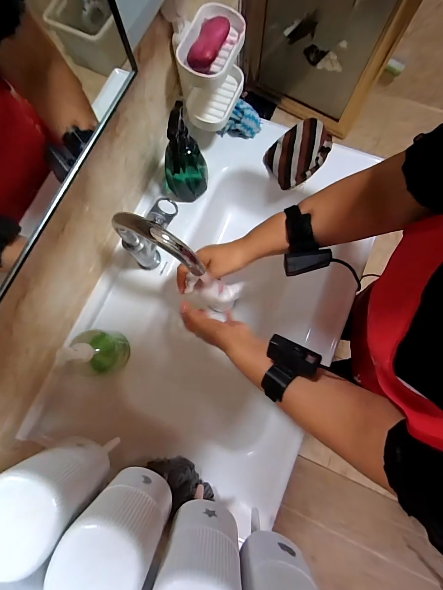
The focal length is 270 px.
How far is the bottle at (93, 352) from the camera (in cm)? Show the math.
Edges: (60, 351), (128, 359)
True size ≈ 11.9 cm
Size in the image = √((128 - 60)² + (359 - 351)²) = 68 px
Distance from the camera = focal length × true size / size in the image = 270 × 11.9 / 68 = 47.2 cm
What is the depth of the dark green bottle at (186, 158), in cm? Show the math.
Edges: (182, 101), (182, 202)
True size ≈ 19.1 cm
Size in the image = 202 - 101 = 101 px
Distance from the camera = focal length × true size / size in the image = 270 × 19.1 / 101 = 51.1 cm
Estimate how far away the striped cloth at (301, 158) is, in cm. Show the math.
Edges: (271, 176), (327, 130)
True size ≈ 15.6 cm
Size in the image = √((327 - 271)² + (176 - 130)²) = 72 px
Distance from the camera = focal length × true size / size in the image = 270 × 15.6 / 72 = 58.5 cm
